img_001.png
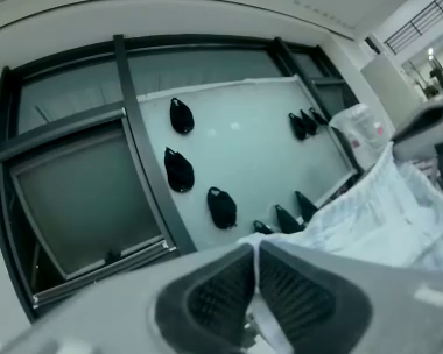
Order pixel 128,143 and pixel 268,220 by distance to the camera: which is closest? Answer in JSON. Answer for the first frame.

{"estimate": "pixel 128,143"}

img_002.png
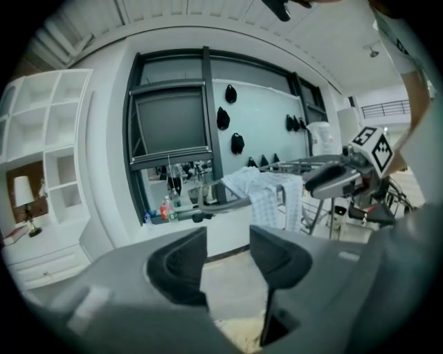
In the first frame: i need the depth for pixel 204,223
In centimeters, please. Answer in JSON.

{"estimate_cm": 99.7}

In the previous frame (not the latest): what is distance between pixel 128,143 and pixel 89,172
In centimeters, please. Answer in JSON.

{"estimate_cm": 30.7}

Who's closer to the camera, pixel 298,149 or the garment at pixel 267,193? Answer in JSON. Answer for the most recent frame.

{"estimate": "garment at pixel 267,193"}

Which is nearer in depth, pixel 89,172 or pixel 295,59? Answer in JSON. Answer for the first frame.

{"estimate": "pixel 89,172"}

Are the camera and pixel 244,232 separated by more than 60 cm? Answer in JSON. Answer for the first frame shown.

{"estimate": true}

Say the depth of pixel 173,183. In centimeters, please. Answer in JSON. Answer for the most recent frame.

{"estimate_cm": 112.4}

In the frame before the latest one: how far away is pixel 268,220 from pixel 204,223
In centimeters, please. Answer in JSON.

{"estimate_cm": 41.2}

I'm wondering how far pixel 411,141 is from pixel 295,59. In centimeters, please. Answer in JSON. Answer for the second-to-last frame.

{"estimate_cm": 200.5}

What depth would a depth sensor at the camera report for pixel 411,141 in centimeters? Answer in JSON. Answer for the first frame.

{"estimate_cm": 13.3}

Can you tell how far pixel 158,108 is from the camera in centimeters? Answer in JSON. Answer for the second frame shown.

{"estimate_cm": 94.8}

